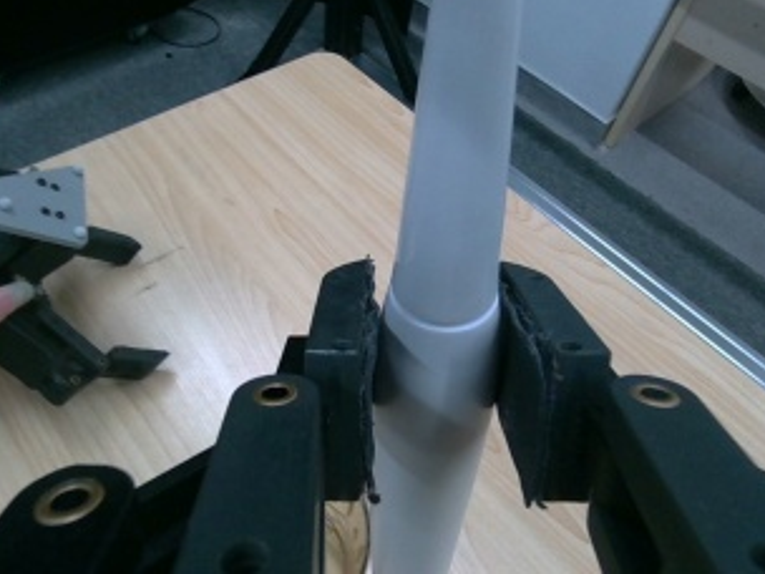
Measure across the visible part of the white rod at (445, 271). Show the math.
Physical span ≈ 1.6 cm
Opposite edges: (394, 267), (496, 275)
Span in pixels = √((496 − 394)² + (275 − 267)²) = 102 px
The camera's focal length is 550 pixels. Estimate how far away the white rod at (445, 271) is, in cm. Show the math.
Distance = focal length × physical span ÷ span in pixels = 550 × 1.6 ÷ 102 = 8.6 cm
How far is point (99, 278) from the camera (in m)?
0.399
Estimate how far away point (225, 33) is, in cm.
161.5
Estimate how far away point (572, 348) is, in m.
0.077
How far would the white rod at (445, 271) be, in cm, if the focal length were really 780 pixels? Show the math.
Distance = focal length × physical span ÷ span in pixels = 780 × 1.6 ÷ 102 = 12.2 cm
